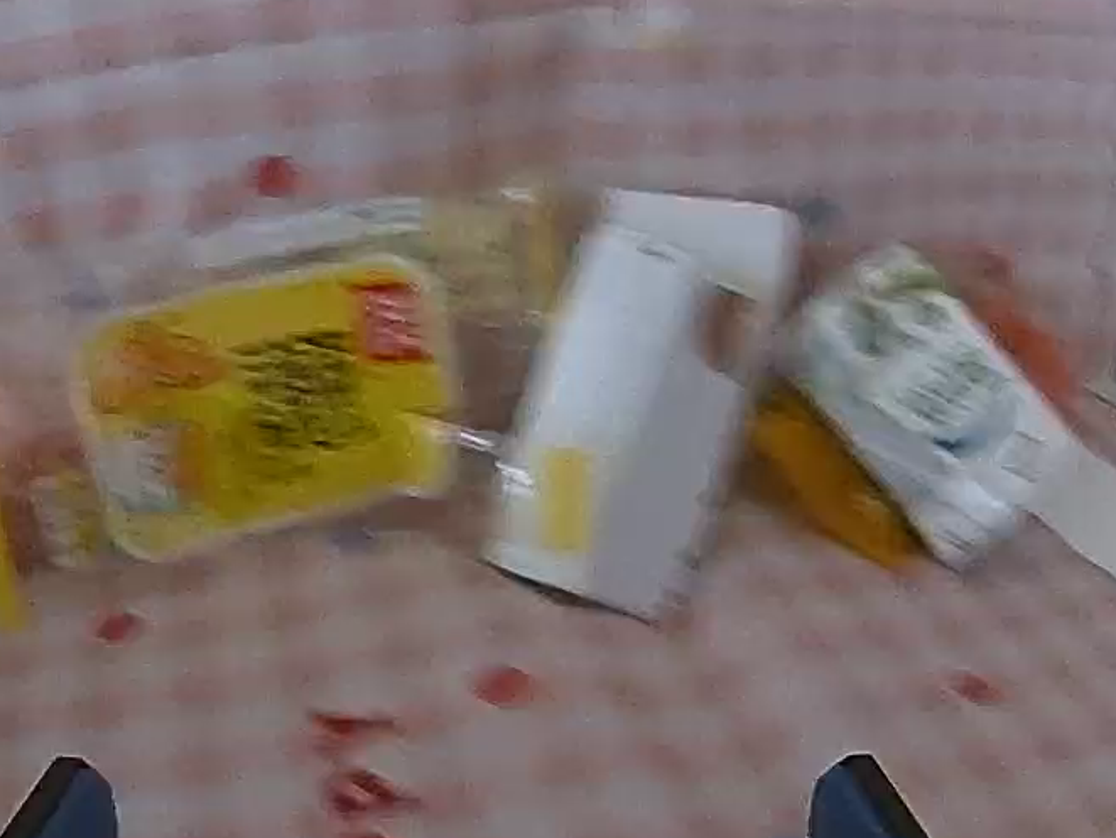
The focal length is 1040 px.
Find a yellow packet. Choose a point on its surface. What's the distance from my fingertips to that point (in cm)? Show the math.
Where the fingertips would meet: pixel (452, 772), depth: about 13.1 cm
Yellow packet: pixel (282, 397), depth: about 34.3 cm
Forward = object depth - fingertip depth = 34.3 - 13.1 = 21.2 cm
Right of the fingertips: about -5.7 cm
Down from the fingertips: about -6.9 cm
Straight-line distance = sqrt(forward^2 + right^2 + down^2) = sqrt(21.2^2 + (-5.7)^2 + (-6.9)^2) = 23.0 cm
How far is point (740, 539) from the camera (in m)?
0.351
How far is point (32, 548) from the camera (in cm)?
31.5
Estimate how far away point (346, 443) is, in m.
0.349
